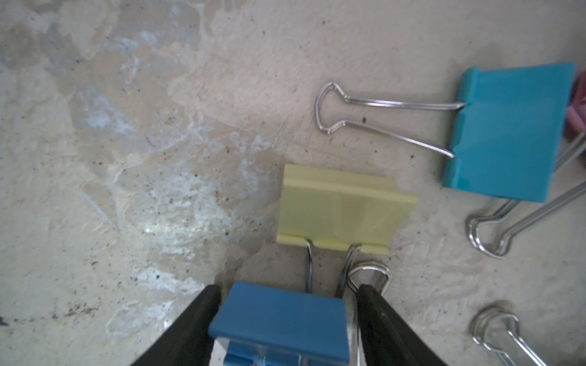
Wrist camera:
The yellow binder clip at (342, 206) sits 8.1 cm from the camera.
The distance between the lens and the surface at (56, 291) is 9.5 cm.
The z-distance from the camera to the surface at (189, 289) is 9.8 cm.
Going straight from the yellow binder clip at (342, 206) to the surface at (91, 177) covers 11.2 cm.
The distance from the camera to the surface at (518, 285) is 10.6 cm.
